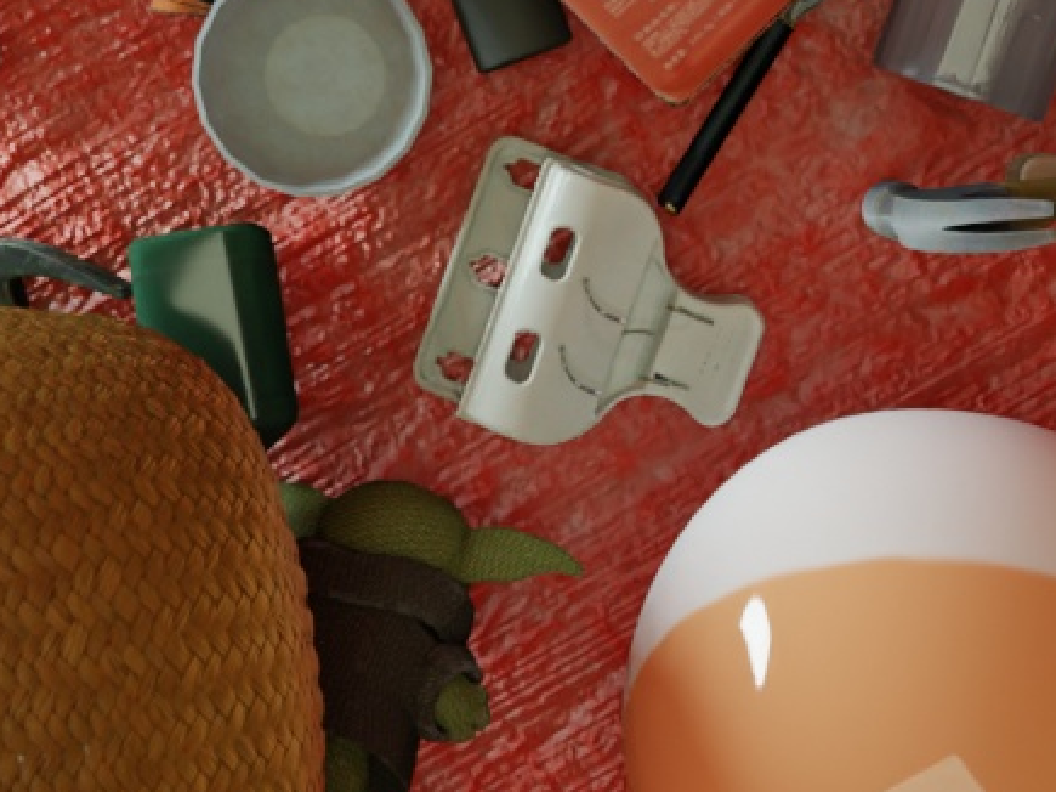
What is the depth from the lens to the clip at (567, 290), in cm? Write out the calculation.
Opposite edges: (445, 266), (748, 377)
Real span parallel to the image plane ≈ 14.3 cm
Apparent span = sqrt((748 - 445)^2 + (377 - 266)^2) = 323 px
Focal length ≈ 2230 px
Depth = focal length * real span / apparent span = 2230 * 14.3 / 323 = 98.7 cm
